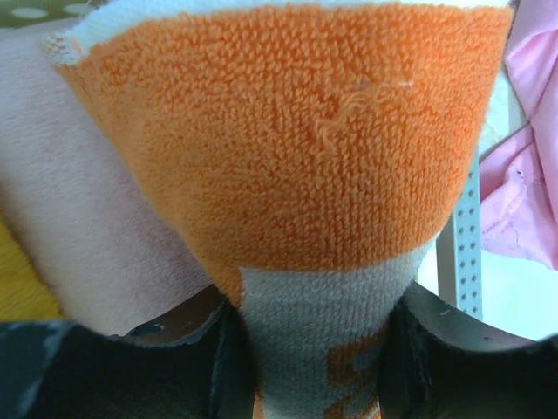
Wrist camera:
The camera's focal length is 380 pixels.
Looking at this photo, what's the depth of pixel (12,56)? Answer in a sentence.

Pixel (12,56) sits 11.8cm from the camera.

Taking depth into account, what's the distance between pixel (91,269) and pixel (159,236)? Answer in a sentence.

The 3D distance between pixel (91,269) and pixel (159,236) comes to 2.3cm.

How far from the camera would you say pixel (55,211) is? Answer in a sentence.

The picture puts pixel (55,211) at a depth of 12.5cm.

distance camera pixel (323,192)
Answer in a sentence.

In camera coordinates, pixel (323,192) has a depth of 6.4cm.

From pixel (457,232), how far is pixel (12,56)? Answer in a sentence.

The estimated distance from pixel (12,56) to pixel (457,232) is 14.7cm.

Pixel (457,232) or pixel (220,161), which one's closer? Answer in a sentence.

Between pixel (220,161) and pixel (457,232), the one closer to the camera is pixel (220,161).

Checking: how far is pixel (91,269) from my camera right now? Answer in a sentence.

Relative to the camera, pixel (91,269) sits at a depth of 13.1cm.

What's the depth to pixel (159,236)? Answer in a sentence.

Measured from the camera, pixel (159,236) is 13.5cm away.

